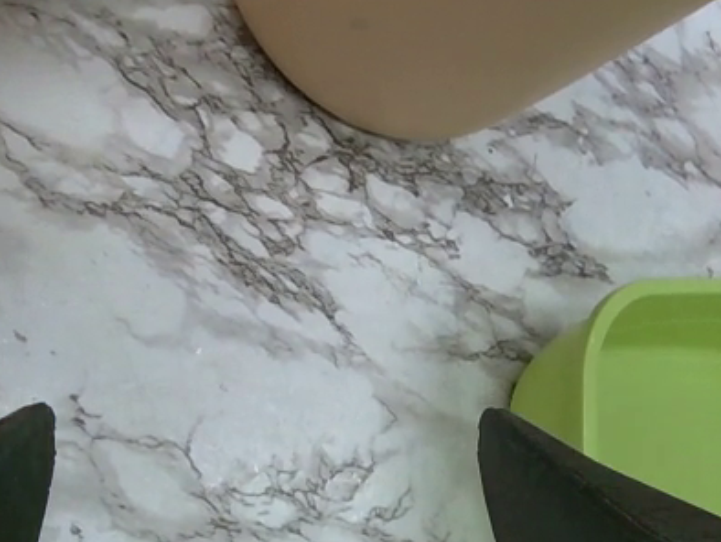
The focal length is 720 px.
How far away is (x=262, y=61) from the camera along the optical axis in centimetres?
37.9

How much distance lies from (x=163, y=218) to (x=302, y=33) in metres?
0.108

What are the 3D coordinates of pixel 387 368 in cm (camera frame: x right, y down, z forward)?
(1.3, 5.0, 36.8)

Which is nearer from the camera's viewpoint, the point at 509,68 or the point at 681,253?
the point at 509,68

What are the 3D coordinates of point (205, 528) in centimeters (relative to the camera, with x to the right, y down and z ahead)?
(-6.7, 11.1, 29.8)

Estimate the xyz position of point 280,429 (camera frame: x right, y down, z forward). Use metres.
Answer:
(-0.037, 0.074, 0.328)

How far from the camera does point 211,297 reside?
1.076 ft

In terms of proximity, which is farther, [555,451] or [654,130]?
[654,130]

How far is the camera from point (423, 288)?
39.4cm

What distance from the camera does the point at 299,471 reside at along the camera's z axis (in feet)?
1.073

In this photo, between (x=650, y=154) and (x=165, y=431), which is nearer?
(x=165, y=431)

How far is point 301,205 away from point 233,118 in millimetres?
55

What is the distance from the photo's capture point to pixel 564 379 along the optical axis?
344 millimetres

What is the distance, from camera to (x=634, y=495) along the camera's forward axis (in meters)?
0.098

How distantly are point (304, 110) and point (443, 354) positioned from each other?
14.9 cm

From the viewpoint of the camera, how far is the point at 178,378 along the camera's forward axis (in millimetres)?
310

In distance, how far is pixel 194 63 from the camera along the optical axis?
358 millimetres

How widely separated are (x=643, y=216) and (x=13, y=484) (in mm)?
469

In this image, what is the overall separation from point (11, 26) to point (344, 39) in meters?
0.148

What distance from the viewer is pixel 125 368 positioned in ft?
0.979

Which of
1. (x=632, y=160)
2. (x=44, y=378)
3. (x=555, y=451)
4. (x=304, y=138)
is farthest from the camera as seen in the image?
(x=632, y=160)

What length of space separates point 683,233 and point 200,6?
362mm

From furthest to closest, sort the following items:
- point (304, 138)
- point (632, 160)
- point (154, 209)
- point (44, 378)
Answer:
point (632, 160)
point (304, 138)
point (154, 209)
point (44, 378)
